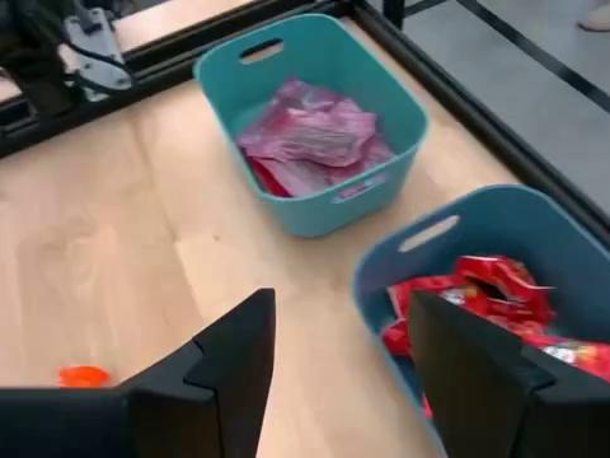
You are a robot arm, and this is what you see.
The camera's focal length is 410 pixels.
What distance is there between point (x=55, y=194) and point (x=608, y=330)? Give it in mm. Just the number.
490
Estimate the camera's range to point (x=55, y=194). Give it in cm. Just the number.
42.3
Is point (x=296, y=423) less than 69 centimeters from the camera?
Yes
